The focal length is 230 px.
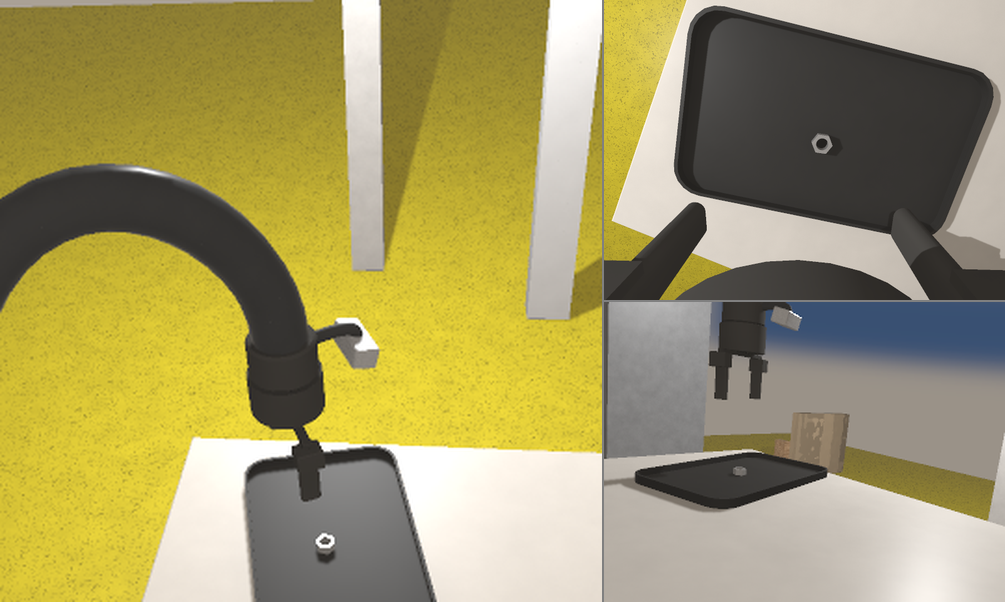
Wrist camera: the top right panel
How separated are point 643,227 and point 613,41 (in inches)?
39.99

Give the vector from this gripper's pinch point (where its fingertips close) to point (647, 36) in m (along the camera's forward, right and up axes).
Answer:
(0.793, -0.623, 0.498)

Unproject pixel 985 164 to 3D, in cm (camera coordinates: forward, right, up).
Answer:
(26.4, 20.5, -1.6)

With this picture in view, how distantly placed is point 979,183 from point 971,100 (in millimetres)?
98

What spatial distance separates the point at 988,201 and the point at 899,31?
22.1 cm

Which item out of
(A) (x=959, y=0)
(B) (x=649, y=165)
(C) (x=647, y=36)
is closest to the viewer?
(A) (x=959, y=0)

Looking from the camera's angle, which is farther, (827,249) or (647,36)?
(647,36)

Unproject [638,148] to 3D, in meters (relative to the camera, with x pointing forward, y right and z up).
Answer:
(0.257, -0.183, 0.001)

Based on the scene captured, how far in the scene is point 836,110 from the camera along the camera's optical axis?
24.6cm

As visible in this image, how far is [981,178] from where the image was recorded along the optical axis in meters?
0.27

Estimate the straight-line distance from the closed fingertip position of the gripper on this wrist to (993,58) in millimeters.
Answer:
260

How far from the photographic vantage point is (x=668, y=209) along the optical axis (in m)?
0.27

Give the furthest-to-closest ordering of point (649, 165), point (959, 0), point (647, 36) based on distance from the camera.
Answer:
point (647, 36)
point (649, 165)
point (959, 0)

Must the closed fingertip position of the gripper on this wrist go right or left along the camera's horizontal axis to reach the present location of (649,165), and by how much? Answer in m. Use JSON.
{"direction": "left", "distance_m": 0.170}

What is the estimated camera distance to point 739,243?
285 mm

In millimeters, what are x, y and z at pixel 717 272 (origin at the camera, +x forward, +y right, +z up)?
(1183, -441, -625)

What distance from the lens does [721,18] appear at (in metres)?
0.23

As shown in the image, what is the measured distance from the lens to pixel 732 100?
0.24 metres

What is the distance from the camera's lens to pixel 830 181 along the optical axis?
0.26m

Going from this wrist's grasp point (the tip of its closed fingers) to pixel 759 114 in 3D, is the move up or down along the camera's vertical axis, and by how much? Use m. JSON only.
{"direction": "up", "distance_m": 0.079}

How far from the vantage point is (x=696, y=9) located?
22.6cm

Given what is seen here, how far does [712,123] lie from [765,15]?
122 mm

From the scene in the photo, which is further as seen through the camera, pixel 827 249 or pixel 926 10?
pixel 827 249

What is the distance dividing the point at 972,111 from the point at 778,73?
0.682 feet

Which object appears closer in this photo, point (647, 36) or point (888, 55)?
point (888, 55)

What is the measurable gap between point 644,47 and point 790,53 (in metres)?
1.00

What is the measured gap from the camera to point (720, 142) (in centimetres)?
25.3
